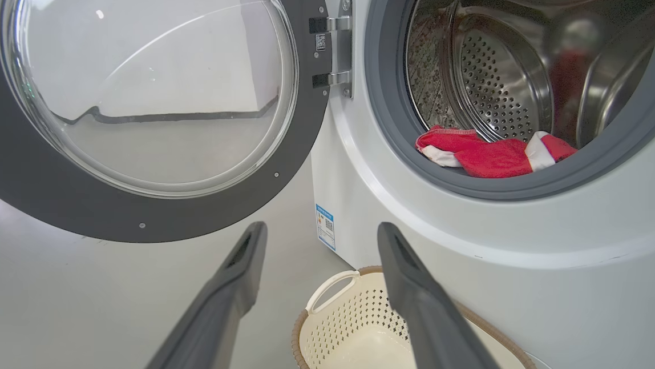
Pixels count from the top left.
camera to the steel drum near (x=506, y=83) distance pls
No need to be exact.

The depth is 59 centimetres.

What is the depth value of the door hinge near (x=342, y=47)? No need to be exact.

Approximately 42 centimetres.

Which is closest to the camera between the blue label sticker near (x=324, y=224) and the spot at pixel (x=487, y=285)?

The spot at pixel (x=487, y=285) sits closer.

